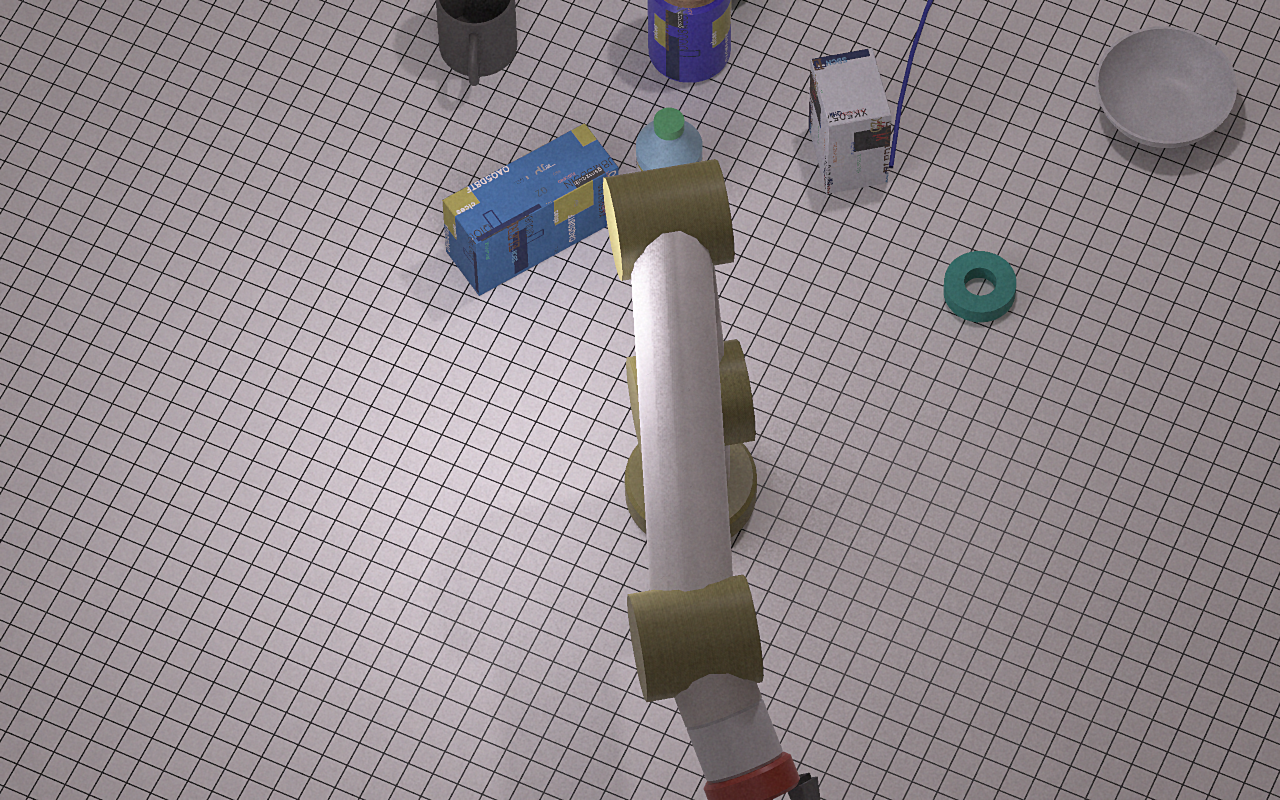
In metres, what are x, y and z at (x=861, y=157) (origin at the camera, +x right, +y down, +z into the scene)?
(0.219, -0.239, 5.140)

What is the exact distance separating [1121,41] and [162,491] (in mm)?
1063

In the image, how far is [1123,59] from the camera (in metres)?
5.232

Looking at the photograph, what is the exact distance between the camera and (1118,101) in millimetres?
5225

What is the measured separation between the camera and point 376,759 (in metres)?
4.869

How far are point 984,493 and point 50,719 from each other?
91.7cm

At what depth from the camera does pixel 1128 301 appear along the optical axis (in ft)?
16.790

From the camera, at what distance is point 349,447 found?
504.2cm

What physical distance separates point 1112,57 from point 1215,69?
0.104m

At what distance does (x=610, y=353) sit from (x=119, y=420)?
483 mm

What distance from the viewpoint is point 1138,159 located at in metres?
5.202

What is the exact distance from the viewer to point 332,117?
5237mm

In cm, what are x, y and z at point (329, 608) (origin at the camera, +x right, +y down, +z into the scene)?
(-29.5, 19.8, 495.2)

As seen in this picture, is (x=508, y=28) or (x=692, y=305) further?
(x=508, y=28)

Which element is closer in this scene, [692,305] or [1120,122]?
[692,305]

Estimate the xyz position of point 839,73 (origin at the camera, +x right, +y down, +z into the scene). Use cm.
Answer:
(19.6, -32.0, 511.1)

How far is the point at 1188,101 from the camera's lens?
5.232 metres

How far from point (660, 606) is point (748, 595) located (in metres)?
0.078

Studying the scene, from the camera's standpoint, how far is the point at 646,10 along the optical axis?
5300 mm

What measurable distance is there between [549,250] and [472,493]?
277 millimetres
